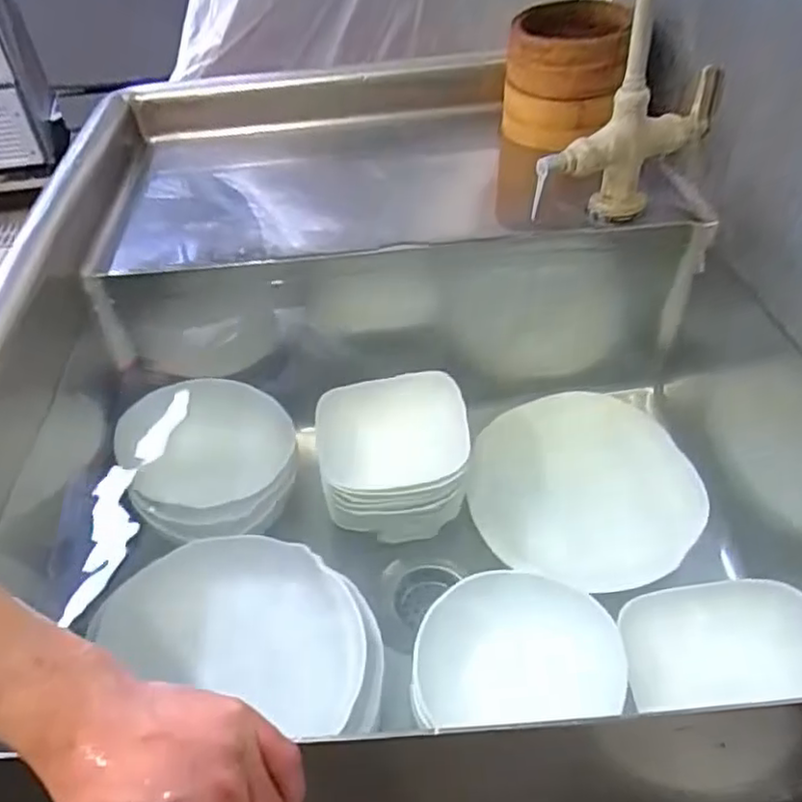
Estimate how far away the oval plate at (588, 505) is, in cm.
66.8
